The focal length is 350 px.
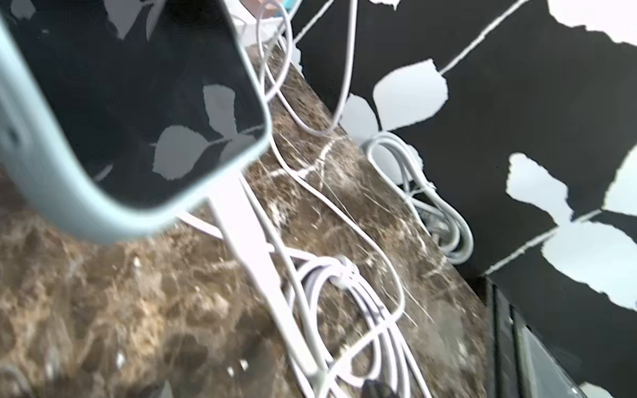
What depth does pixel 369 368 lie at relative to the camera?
8.41 inches

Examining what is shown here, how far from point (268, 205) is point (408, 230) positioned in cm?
20.9

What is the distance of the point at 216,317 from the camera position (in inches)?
6.10

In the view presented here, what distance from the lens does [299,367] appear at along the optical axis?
0.564 ft

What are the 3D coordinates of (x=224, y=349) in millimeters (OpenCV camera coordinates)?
(-41, 61, 149)

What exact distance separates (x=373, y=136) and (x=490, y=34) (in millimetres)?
160

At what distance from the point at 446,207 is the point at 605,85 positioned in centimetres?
18.5

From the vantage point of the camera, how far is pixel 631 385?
46.4 centimetres

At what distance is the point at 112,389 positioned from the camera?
0.108 m

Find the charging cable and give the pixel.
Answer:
[249,240]

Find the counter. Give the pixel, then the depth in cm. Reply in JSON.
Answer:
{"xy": [14, 327], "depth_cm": 9.6}

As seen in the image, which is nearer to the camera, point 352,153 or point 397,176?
point 352,153

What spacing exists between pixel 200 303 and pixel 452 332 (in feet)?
0.812

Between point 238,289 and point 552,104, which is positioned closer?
point 238,289

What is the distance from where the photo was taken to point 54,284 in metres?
0.110

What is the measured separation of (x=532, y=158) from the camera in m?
0.442

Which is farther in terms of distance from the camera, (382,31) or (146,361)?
(382,31)

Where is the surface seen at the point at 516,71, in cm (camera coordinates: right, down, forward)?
(21.3, -13.2, 42.7)

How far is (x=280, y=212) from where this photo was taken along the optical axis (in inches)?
9.38
